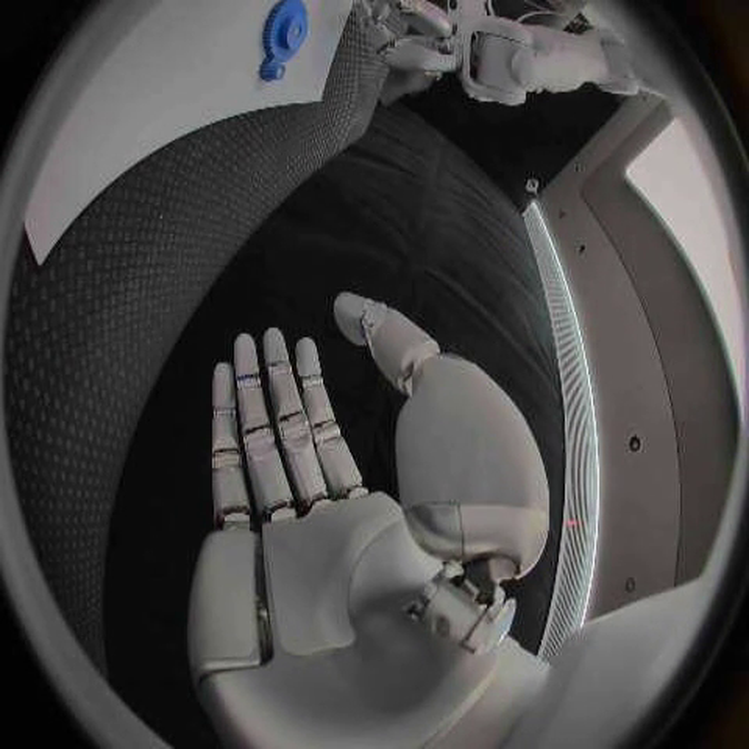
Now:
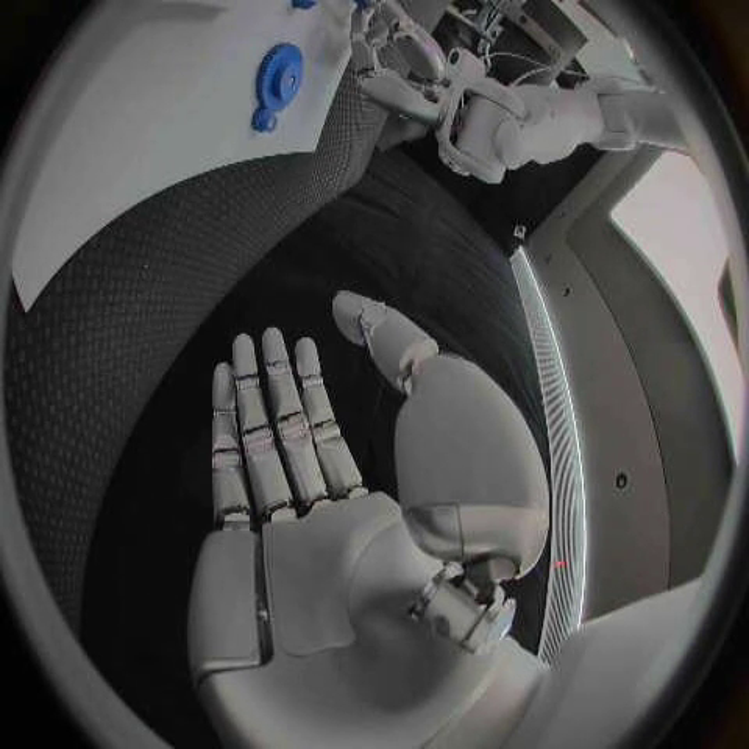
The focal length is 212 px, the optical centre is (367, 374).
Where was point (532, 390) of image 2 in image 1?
[546, 347]
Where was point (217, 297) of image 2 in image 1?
[230, 252]
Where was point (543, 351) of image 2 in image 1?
[558, 306]
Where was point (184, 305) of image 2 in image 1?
[198, 260]
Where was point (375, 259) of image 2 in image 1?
[384, 214]
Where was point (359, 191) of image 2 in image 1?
[364, 146]
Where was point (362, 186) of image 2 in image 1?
[367, 142]
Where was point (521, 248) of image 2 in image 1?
[534, 202]
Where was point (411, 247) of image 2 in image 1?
[420, 201]
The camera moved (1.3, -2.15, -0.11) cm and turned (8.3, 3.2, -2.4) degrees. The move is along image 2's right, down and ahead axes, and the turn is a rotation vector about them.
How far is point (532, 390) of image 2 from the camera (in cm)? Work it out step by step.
Same point in image 1: (546, 347)
Lens distortion: too large to triangulate
Estimated depth ≈ 124.6 cm
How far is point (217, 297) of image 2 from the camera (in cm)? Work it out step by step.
Same point in image 1: (230, 252)
Lens distortion: too large to triangulate
Estimated depth ≈ 24.8 cm
